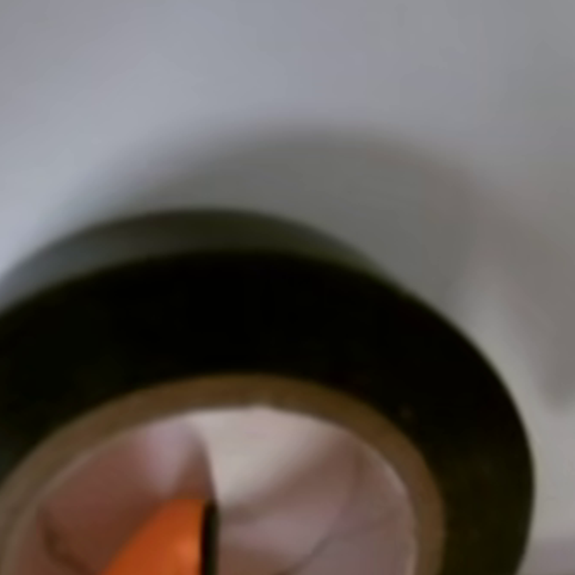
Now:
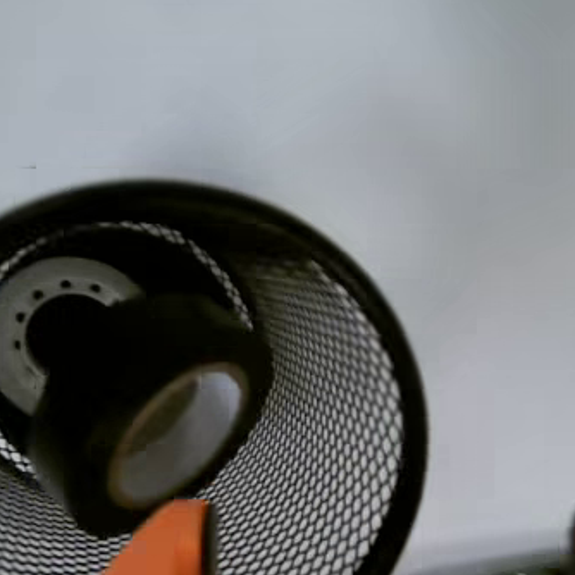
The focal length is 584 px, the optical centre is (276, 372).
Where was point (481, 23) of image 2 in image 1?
out of view
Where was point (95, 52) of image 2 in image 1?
out of view
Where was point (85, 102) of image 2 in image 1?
out of view
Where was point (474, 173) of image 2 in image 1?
out of view
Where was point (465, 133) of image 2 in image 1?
out of view
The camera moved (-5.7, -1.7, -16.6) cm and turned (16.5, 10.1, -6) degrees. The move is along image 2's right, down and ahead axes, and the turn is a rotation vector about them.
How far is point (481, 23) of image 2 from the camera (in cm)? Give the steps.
Match in image 1: out of view, so can't triangulate
Depth ≈ 20.5 cm
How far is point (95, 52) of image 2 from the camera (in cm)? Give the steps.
Match in image 1: out of view, so can't triangulate
Depth ≈ 16.7 cm
